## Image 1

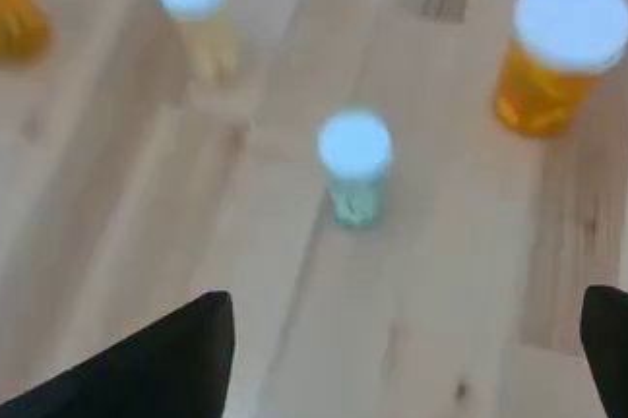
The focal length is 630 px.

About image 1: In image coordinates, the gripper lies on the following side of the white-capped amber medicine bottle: left.
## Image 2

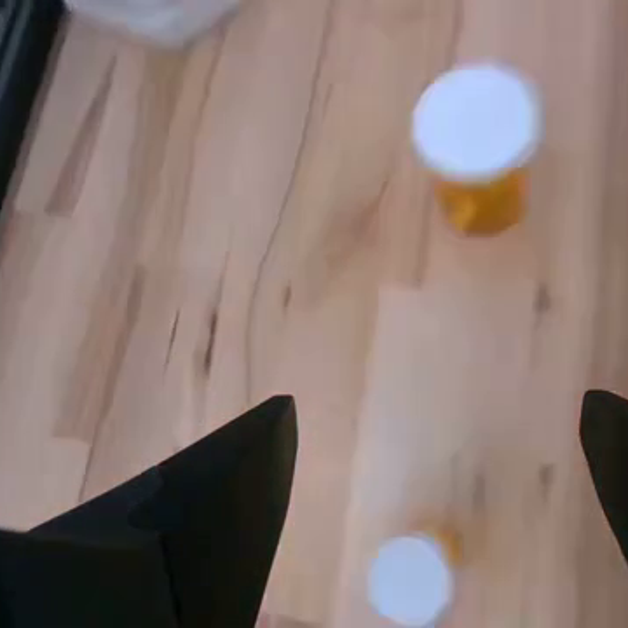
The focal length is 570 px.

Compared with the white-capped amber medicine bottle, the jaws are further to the left in the image.
